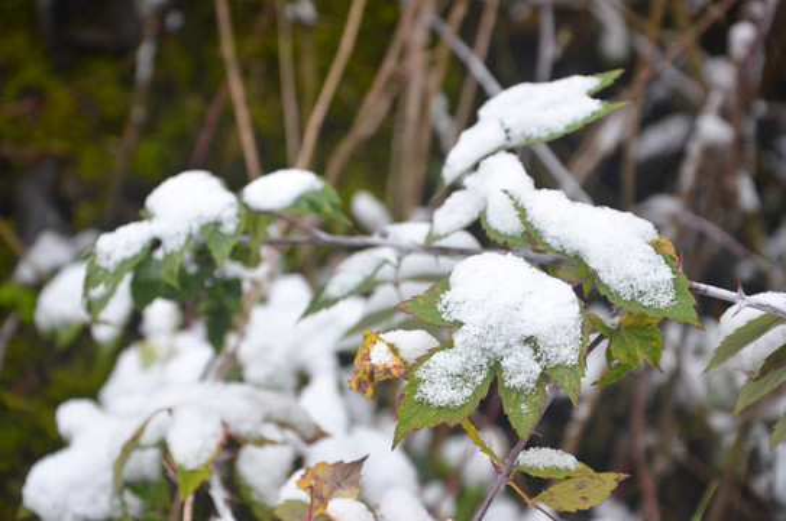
The green leaf seen at (x=432, y=413) — depth, in cm?
Answer: 25.5 centimetres or so.
Determine the length of the snow-covered leaf seen at (x=529, y=119). I need it in cm.
Answer: close to 8.1 centimetres
Hey, which is nearer the camera, the snow-covered leaf seen at (x=529, y=119) or the yellow leaf seen at (x=581, y=491)?
Answer: The yellow leaf is nearer the lens.
how far apart the yellow leaf seen at (x=581, y=491) and the green leaf seen at (x=432, y=413)
I need it in cm.
Answer: Best guess: 6.1 centimetres.
